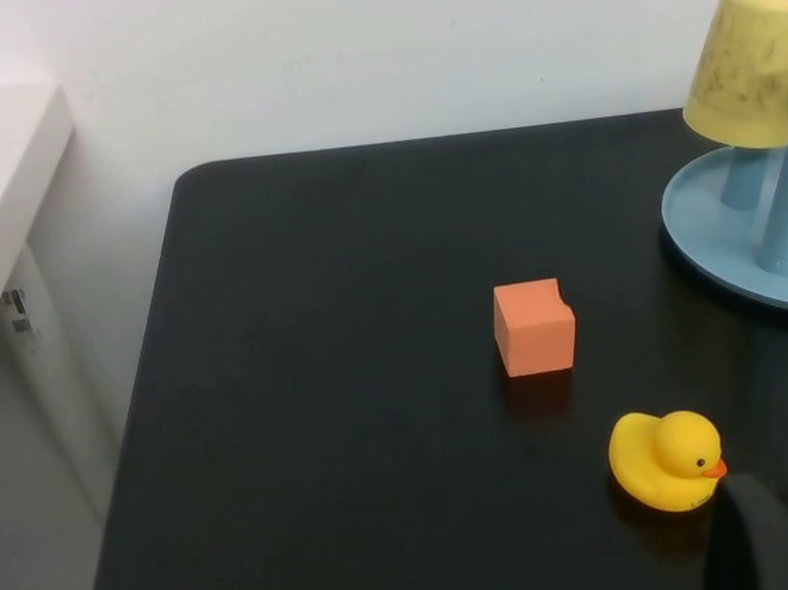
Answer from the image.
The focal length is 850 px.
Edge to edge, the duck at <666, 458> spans 51 millimeters.
